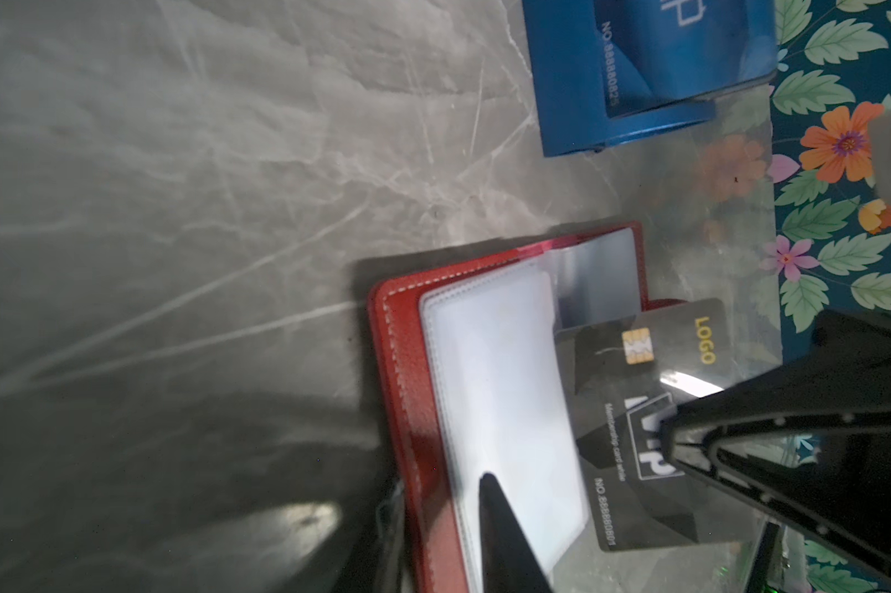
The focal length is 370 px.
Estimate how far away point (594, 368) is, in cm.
13.4
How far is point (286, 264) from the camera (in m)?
0.081
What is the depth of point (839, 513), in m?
0.110
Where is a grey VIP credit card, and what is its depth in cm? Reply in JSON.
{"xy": [639, 364], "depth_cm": 13.0}
